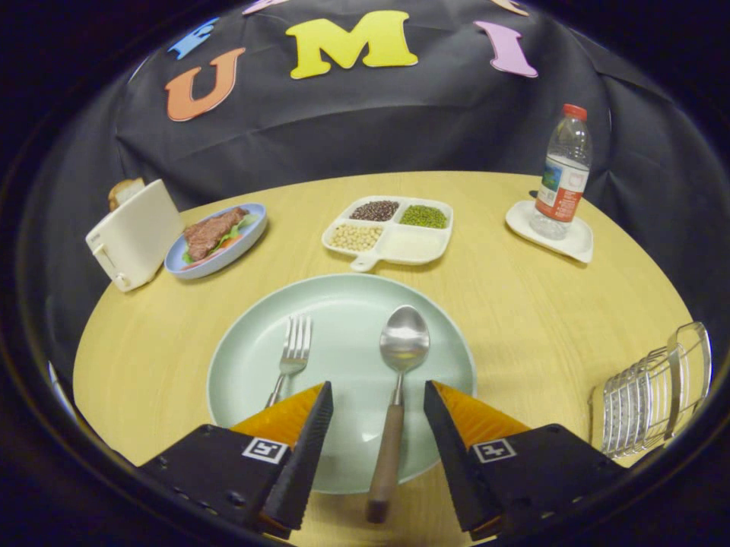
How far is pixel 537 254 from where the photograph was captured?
257 mm

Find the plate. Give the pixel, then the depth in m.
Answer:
[258,356], 0.190 m

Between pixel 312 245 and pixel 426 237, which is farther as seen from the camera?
pixel 312 245

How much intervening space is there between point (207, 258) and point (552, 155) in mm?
491

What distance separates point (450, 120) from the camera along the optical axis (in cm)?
53.5

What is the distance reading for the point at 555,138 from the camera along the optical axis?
184mm

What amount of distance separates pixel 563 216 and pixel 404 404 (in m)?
0.324

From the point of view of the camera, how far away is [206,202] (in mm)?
678

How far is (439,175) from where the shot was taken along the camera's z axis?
0.513m

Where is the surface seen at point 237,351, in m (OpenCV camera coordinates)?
(-0.115, 0.078, 0.187)

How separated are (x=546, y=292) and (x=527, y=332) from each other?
0.220 feet

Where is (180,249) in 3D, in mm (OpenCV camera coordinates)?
(-339, -52, 348)

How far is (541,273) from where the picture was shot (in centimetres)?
23.1

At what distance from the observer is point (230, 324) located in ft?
0.783

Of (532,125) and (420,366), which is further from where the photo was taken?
(532,125)

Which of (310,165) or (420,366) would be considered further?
(310,165)

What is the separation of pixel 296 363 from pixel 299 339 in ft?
0.085

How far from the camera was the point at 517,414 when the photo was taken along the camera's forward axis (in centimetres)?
12.3
